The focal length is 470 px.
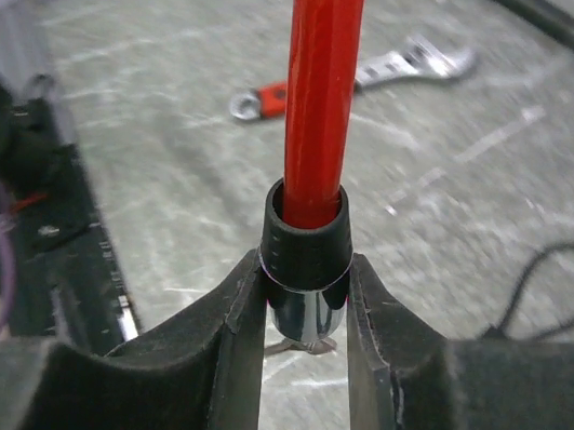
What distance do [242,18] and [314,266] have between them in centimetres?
51.6

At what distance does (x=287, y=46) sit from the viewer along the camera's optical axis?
0.530m

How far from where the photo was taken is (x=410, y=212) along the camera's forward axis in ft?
1.390

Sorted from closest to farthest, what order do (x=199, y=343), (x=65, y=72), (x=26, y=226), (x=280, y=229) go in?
(x=199, y=343), (x=280, y=229), (x=26, y=226), (x=65, y=72)

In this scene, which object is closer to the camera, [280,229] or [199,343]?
[199,343]

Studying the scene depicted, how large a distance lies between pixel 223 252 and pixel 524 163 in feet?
0.965

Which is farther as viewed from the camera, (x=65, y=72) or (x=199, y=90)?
(x=65, y=72)

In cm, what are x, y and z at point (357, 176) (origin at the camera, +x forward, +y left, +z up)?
(45.0, -6.9, 3.7)

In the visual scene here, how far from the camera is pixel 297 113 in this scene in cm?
9.2

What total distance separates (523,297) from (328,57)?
35.8cm

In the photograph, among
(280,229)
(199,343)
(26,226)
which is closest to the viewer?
(199,343)

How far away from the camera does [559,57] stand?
43.8cm

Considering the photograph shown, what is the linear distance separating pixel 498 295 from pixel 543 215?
0.083m

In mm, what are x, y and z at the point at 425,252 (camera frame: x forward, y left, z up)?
(407, -123, -33)

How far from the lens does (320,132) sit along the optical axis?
3.64 inches

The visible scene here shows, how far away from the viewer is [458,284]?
39.0 cm

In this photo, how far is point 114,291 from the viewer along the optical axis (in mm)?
475

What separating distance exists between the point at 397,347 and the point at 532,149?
1.336 feet

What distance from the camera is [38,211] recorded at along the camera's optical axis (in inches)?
20.62

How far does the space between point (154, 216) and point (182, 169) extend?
5.8 cm

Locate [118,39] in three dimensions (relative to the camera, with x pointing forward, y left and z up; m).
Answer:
(0.604, 0.211, 0.222)

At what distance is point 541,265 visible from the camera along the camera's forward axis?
37.7 centimetres

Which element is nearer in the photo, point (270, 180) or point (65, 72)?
point (270, 180)
